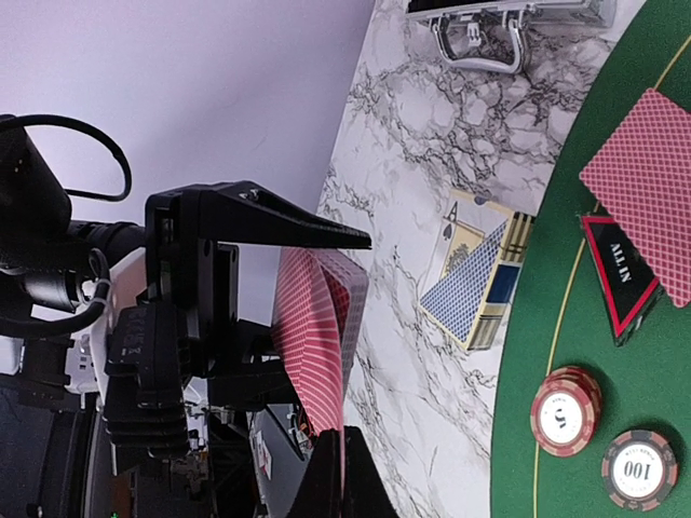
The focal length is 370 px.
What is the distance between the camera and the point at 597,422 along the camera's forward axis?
13.2 cm

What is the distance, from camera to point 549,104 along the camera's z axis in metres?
0.188

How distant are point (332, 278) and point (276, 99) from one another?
0.459 metres

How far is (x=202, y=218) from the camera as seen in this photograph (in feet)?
0.485

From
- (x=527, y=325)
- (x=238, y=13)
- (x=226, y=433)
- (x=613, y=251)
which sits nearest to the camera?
(x=613, y=251)

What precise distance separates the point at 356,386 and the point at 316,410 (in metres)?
0.268

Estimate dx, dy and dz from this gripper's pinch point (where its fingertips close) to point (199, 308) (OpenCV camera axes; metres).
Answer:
(-0.063, -0.028, 0.066)

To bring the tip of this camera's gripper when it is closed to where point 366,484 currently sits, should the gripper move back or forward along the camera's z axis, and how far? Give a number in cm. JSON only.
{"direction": "back", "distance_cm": 2.8}

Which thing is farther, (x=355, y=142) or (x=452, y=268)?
(x=355, y=142)

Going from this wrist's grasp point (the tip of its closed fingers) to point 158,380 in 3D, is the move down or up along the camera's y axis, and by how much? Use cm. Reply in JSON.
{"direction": "up", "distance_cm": 1.9}

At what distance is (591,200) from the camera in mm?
160

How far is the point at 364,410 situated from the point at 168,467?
344.3cm

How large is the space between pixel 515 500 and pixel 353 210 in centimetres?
35.3

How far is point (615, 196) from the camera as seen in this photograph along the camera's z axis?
5.44 inches

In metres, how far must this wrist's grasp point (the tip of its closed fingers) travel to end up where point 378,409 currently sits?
0.268

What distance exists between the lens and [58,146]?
44.8 cm

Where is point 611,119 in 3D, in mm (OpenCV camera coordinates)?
(142, -71, 147)

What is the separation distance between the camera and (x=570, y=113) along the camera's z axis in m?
0.174

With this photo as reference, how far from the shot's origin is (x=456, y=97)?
27.6cm

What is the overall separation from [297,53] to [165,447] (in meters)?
0.526

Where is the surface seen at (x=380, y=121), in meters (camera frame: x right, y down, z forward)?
(0.050, -0.153, 0.400)

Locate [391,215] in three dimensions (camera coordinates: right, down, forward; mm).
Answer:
(54, -41, 363)

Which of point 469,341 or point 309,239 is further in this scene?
point 469,341

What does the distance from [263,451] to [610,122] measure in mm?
877

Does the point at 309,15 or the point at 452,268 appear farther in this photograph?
the point at 309,15

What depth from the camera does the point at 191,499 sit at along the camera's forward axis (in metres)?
2.685

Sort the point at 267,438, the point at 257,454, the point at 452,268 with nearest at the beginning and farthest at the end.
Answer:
the point at 452,268, the point at 267,438, the point at 257,454
